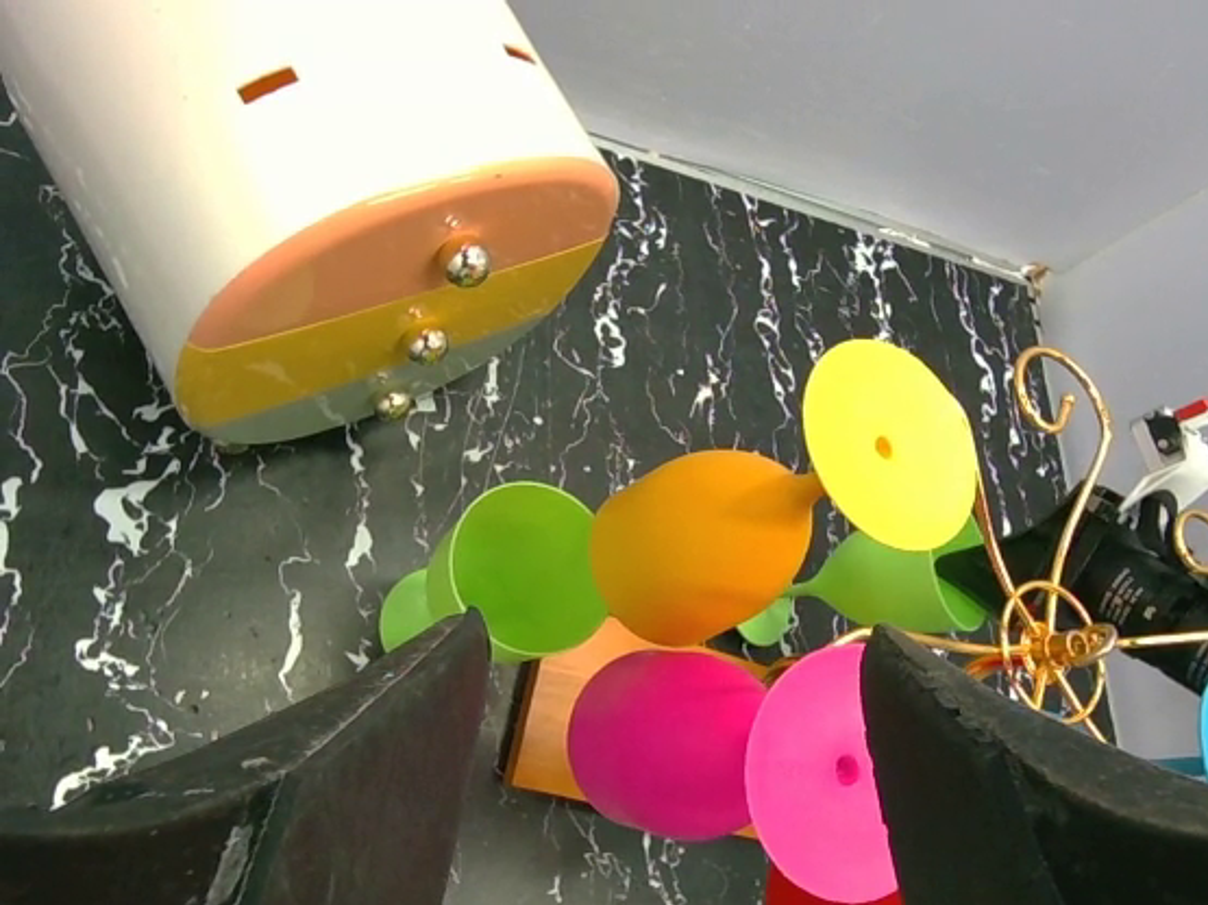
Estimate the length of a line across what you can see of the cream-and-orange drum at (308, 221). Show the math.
True size: about 23.7 cm
Endpoints: (79, 221), (610, 221)
Size in the image = 610 - 79 = 531 px
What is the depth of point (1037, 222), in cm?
91.6
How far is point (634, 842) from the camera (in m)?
0.558
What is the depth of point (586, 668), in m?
0.552
